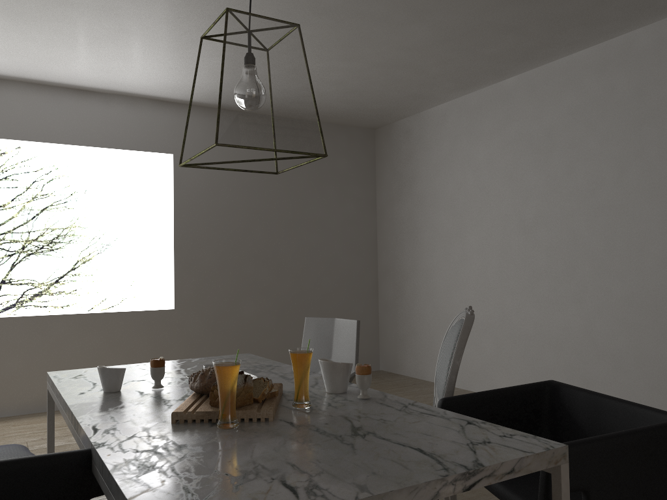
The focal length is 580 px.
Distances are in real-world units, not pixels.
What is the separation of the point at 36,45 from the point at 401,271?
3384 millimetres

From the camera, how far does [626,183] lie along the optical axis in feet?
11.4

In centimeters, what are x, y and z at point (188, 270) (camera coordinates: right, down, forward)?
(-119, 17, 473)

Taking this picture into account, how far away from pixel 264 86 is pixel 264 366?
1274 millimetres

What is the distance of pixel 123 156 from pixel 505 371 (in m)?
3.54

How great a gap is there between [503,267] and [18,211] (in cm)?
373

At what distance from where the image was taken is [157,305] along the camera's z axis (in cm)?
499

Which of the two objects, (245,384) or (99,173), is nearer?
(245,384)

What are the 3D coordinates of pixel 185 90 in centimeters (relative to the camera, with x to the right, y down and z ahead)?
(-113, -122, 441)

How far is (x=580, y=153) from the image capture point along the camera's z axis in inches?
148

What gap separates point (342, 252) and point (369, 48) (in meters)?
2.25

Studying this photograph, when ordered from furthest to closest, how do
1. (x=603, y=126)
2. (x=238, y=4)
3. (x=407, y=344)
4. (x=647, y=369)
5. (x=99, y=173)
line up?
(x=407, y=344), (x=99, y=173), (x=603, y=126), (x=647, y=369), (x=238, y=4)

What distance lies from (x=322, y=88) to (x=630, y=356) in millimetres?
2815

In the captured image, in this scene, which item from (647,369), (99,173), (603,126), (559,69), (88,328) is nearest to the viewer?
(647,369)

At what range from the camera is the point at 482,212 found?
177 inches

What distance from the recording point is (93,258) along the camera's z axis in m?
4.74

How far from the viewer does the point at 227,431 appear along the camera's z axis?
1401mm

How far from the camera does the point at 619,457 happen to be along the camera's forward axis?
1340 mm

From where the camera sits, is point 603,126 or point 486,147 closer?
point 603,126

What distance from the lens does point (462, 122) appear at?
4.69 meters

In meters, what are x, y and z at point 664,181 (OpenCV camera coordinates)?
(1.88, -0.39, 3.29)

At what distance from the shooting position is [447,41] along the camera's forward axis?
3560 millimetres
